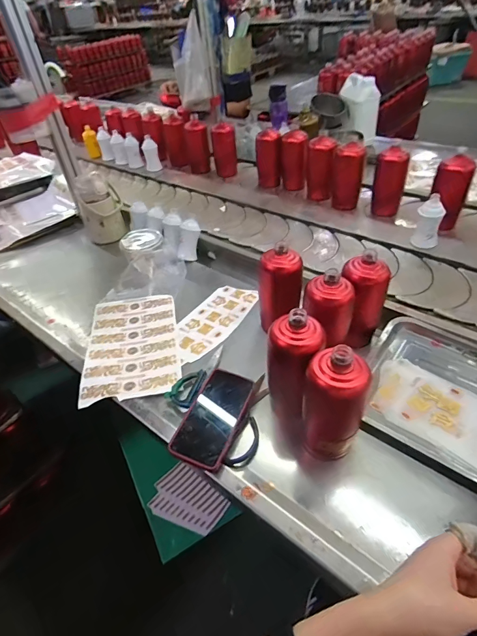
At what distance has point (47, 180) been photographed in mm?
1423

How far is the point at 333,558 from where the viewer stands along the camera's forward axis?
0.448 m

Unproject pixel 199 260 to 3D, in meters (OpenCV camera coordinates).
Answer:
(-0.111, -0.165, 1.037)

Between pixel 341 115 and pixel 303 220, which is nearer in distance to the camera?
pixel 303 220

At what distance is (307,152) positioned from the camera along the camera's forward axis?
43.16 inches

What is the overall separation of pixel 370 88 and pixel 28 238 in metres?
1.305

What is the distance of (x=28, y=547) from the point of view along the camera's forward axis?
39.91 inches

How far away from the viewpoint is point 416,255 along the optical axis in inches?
35.24

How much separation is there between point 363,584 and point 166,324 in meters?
0.566

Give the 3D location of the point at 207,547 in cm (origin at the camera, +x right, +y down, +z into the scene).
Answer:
(-9.3, 69.0, 109.5)

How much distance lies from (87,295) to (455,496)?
34.54 inches

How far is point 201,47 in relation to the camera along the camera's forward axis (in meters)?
1.351

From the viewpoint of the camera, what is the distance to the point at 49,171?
4.750 ft

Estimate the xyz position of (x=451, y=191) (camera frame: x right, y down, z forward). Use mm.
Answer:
(536, -319, 916)

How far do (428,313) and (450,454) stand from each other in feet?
0.989

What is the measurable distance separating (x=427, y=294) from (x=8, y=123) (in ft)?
3.586

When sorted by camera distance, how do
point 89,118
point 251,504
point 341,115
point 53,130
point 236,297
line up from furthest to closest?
1. point 89,118
2. point 341,115
3. point 53,130
4. point 236,297
5. point 251,504

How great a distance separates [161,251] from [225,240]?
17.6cm

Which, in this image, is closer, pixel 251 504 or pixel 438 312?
pixel 251 504

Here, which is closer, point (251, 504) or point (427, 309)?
point (251, 504)

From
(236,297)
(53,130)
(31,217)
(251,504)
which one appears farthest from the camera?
(31,217)

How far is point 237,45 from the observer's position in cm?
134.4

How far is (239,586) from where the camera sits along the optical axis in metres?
1.035
